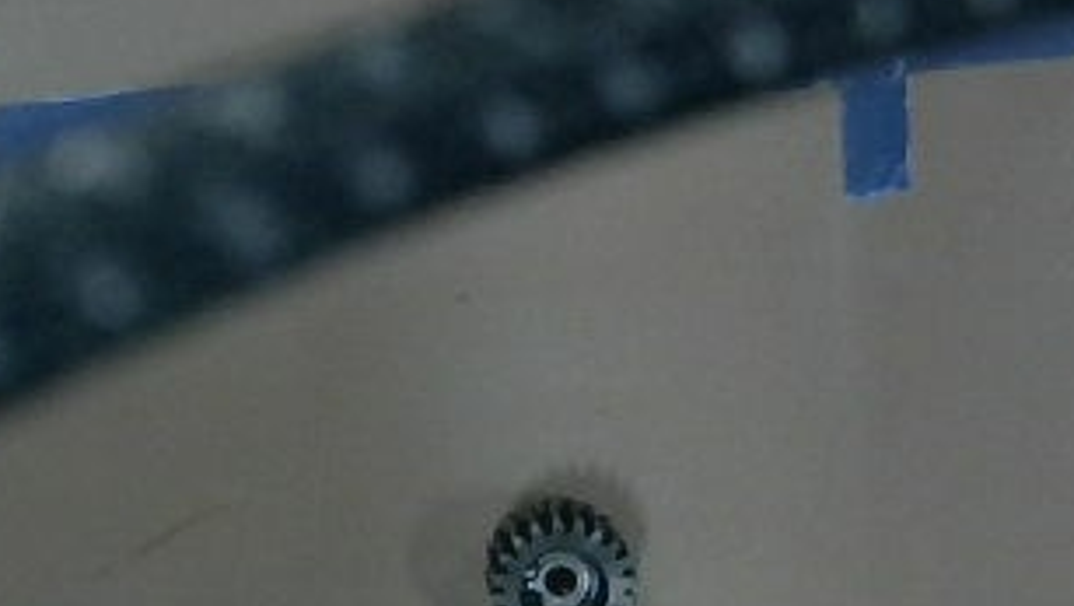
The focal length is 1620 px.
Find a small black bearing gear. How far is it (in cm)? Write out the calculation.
Position in the image: (557, 562)
Edge pixels: (488, 576), (634, 576)
Apparent span = 634 - 488 = 146 px
Actual span ≈ 2.2 cm
Distance = focal length × actual span / apparent span = 1620 × 2.2 / 146 = 24.4 cm
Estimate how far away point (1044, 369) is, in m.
0.25
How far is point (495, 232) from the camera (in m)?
0.24
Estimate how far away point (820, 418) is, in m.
0.25
